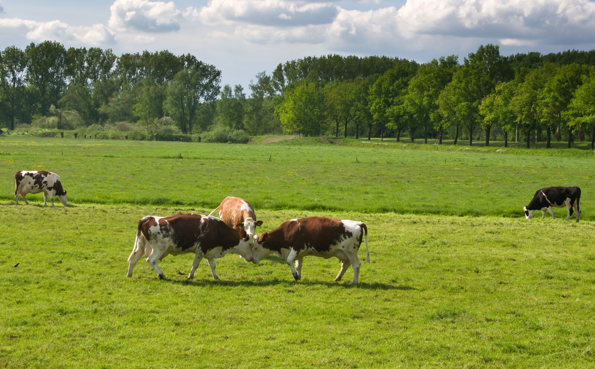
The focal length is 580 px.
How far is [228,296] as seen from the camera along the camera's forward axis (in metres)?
12.5

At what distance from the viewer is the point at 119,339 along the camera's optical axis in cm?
973

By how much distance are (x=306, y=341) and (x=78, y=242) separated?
33.1ft

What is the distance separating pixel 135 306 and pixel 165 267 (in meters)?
3.59

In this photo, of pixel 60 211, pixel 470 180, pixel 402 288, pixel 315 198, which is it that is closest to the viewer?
pixel 402 288

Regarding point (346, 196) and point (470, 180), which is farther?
point (470, 180)

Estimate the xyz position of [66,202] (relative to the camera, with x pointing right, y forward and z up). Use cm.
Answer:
(-1036, 2591, -80)

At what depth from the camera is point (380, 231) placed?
69.4 feet

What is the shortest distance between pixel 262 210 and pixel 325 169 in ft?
70.4

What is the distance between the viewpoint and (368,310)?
38.2 feet

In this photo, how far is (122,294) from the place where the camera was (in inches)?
485

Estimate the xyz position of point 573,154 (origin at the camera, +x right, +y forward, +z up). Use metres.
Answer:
(35.67, 74.44, 3.89)

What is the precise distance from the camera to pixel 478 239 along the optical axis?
1978 centimetres

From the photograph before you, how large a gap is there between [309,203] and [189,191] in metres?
7.05

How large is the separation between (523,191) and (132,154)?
4057cm

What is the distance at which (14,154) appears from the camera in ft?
171

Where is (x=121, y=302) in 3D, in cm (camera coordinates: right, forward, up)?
(-357, 1172, -240)

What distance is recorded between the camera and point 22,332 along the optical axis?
9.87 meters

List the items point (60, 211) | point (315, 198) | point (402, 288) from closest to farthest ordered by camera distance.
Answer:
point (402, 288) < point (60, 211) < point (315, 198)

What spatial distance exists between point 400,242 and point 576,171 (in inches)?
1379

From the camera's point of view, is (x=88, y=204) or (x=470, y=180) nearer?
(x=88, y=204)

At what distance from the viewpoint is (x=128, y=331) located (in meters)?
10.1

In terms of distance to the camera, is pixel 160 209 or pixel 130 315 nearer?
pixel 130 315
